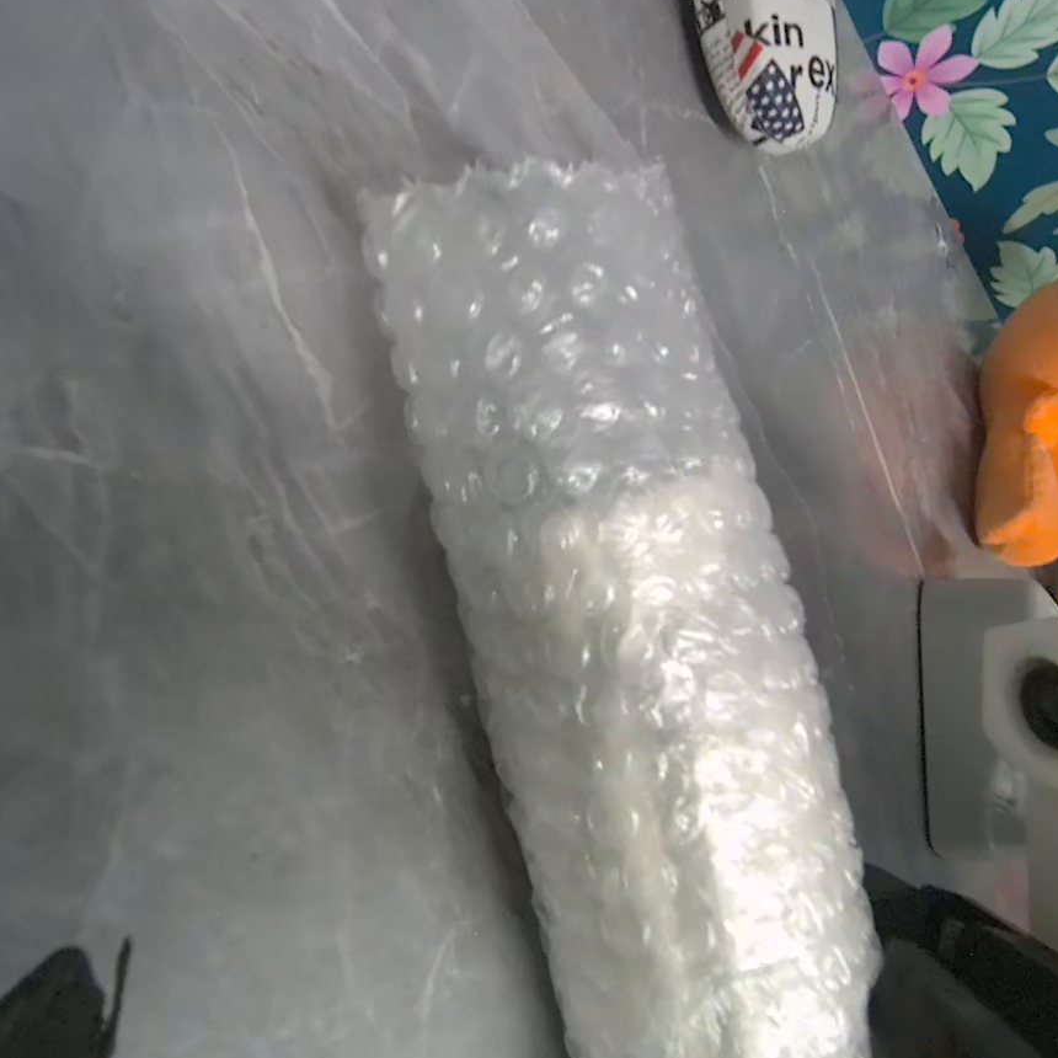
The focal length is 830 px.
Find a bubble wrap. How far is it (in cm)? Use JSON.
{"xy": [652, 696], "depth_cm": 13.9}
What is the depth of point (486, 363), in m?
0.146
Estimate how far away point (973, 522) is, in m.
0.474
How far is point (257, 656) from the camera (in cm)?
14.2
